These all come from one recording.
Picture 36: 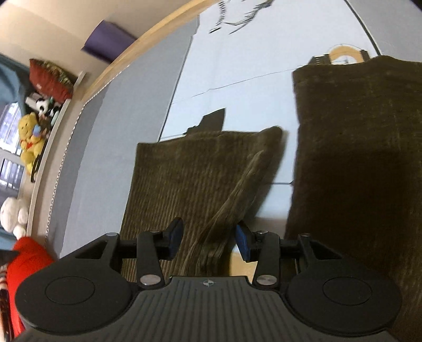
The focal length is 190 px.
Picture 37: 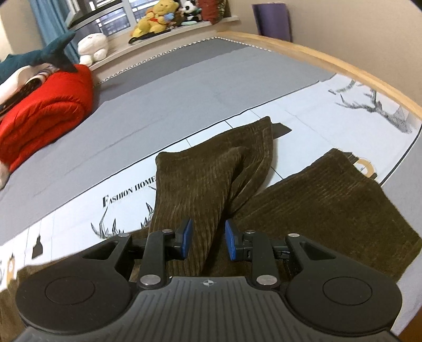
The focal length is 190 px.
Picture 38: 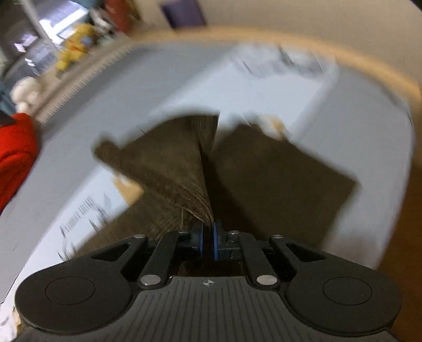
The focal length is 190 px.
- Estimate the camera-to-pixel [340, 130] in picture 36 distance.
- around 13.0 centimetres
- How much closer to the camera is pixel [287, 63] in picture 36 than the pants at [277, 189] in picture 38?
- 5.9 centimetres
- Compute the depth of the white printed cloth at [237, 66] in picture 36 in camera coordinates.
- around 24.9 centimetres
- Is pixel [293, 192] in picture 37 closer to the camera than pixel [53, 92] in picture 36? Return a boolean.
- true
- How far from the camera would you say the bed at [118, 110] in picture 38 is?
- around 57.0 centimetres
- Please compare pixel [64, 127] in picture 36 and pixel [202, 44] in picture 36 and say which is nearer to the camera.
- pixel [202, 44] in picture 36
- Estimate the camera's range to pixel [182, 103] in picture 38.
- around 46.7 centimetres
